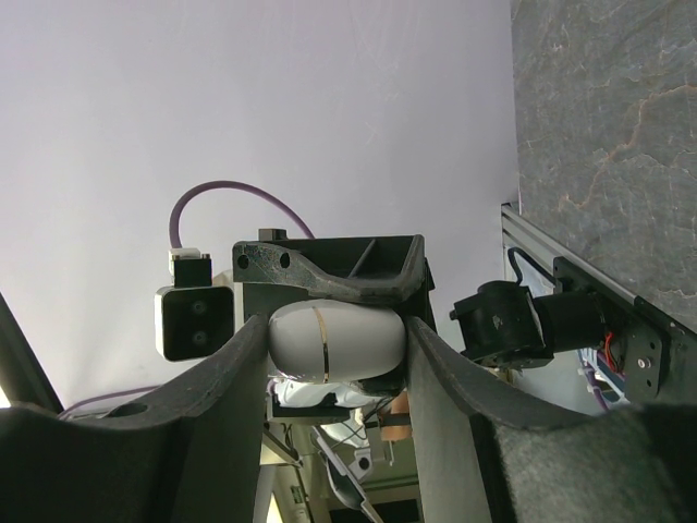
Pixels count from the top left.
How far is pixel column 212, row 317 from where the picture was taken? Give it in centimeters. Approximately 25.5 cm.
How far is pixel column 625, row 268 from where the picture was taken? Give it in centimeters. Approximately 40.4 cm.
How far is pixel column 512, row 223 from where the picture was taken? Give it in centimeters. Approximately 69.4 cm.
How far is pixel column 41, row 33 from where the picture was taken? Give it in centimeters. Approximately 62.3 cm.
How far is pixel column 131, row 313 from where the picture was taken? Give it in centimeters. Approximately 79.4 cm.
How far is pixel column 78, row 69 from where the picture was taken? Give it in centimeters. Approximately 64.1 cm.
